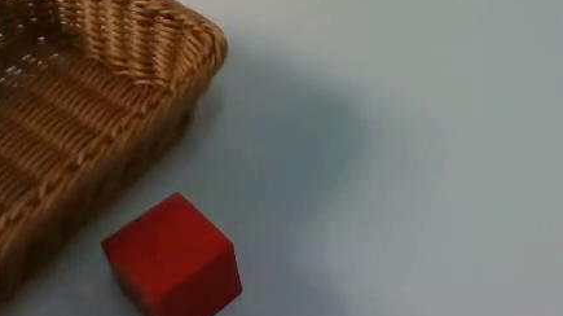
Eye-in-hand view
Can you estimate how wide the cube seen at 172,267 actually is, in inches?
Close to 2.5 inches.
